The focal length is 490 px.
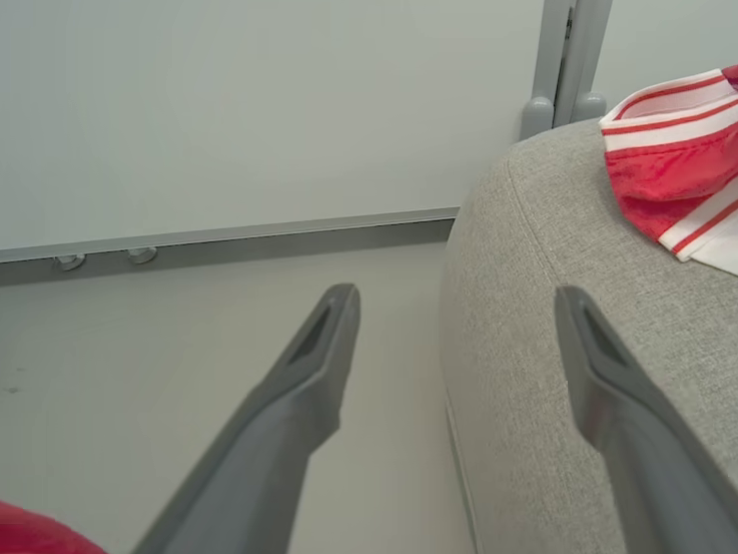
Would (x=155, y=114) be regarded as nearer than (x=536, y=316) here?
No

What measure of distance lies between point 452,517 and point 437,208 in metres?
0.394

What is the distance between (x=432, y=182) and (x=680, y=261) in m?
0.466

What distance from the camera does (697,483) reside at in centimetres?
5.8

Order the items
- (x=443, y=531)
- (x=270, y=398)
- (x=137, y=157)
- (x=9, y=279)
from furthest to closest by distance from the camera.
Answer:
(x=9, y=279) > (x=137, y=157) > (x=443, y=531) > (x=270, y=398)

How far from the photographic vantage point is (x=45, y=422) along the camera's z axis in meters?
0.601

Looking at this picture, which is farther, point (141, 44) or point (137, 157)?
point (137, 157)

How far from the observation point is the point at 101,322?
27.66 inches

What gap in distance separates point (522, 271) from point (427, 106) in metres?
0.375

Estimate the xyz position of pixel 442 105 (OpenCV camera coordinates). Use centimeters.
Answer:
(8.9, -20.7, 58.0)

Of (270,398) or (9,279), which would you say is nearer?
(270,398)

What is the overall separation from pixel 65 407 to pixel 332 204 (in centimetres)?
39.3

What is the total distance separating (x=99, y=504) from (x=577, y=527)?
0.501 meters

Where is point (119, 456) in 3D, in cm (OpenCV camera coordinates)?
(-26.2, 19.0, 56.1)

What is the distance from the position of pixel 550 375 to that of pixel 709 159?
0.125m

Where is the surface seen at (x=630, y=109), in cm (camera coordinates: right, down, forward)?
(14.8, -9.5, 25.6)

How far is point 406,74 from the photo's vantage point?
553 mm

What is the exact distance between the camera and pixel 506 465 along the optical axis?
0.247 m

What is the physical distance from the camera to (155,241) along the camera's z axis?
27.71 inches

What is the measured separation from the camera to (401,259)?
73.2 centimetres

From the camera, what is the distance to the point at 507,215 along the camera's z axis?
0.296 m

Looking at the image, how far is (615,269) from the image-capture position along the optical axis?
224 millimetres

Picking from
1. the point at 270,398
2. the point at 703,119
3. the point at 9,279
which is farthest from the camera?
the point at 9,279
